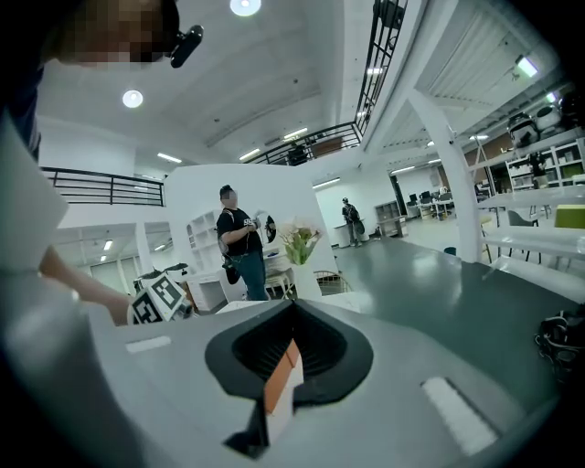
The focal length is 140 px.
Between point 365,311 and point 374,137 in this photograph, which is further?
point 374,137

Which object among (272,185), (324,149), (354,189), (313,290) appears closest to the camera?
(313,290)

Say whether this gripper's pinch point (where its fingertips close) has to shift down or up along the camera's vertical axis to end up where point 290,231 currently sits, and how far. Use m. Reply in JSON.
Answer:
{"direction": "up", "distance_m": 0.054}

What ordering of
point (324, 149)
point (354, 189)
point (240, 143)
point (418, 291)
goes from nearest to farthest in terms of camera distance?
point (418, 291) → point (324, 149) → point (354, 189) → point (240, 143)

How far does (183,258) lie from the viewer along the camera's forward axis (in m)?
2.885

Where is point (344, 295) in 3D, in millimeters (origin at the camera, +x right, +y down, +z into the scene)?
(199, 257, 510)

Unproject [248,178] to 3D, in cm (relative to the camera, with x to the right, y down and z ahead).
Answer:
(-88.5, -101.5, 245.7)

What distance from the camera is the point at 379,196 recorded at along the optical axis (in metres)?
4.296

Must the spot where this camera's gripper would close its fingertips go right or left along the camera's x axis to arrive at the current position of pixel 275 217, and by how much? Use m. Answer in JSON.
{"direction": "left", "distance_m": 0.331}

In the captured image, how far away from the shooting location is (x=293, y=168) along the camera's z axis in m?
2.307

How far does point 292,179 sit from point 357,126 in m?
3.016

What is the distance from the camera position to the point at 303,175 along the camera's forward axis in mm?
2290

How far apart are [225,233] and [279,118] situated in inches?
239.77

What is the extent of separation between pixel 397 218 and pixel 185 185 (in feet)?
20.681

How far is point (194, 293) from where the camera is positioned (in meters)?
2.260

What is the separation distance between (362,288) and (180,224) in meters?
4.086

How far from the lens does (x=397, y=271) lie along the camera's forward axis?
72.53 inches

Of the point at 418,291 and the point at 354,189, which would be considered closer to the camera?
the point at 418,291

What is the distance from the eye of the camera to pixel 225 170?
2537 mm

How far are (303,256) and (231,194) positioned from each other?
1496mm

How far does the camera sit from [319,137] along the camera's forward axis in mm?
3824

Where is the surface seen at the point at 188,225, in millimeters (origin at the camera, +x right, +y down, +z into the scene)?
(-2335, -148, 2610)

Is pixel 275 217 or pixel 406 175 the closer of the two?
pixel 275 217

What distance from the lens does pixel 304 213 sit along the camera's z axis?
91.95 inches

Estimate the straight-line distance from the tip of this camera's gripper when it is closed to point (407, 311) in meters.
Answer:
1.617

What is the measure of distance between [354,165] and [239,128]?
4.827m

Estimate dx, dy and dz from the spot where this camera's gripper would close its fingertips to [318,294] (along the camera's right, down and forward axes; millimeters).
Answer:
(80, 140, 293)
